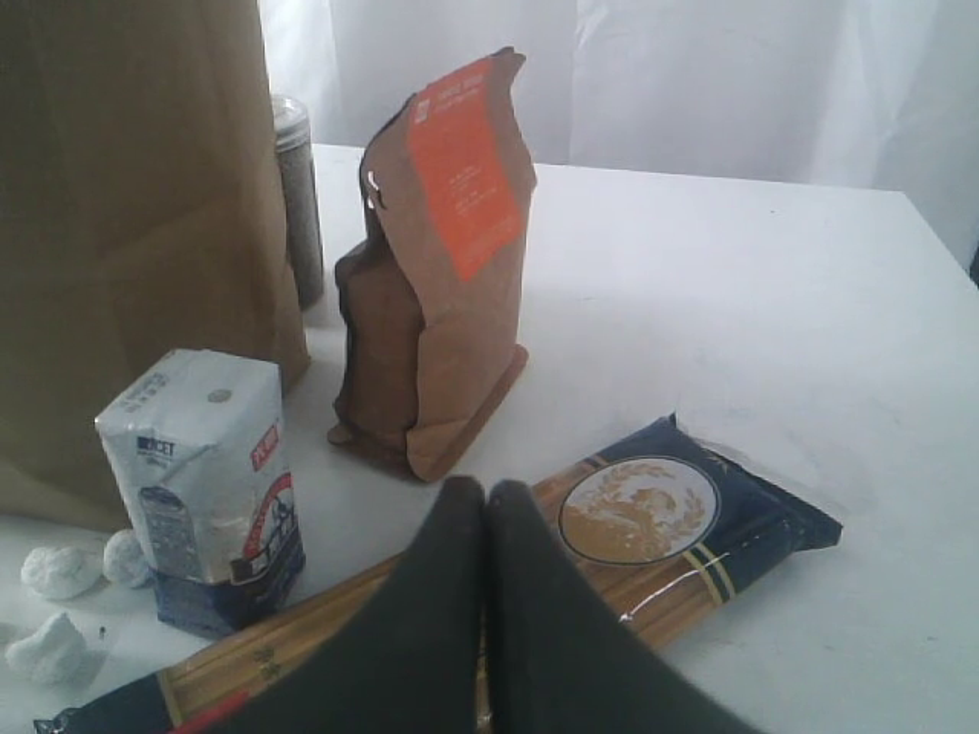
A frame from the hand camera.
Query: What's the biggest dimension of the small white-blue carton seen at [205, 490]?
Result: 0.105 m.
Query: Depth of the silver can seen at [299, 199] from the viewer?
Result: 0.469 m.
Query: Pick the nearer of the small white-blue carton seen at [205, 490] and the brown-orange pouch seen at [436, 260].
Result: The small white-blue carton.
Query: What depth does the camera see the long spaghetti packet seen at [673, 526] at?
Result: 0.310 m.
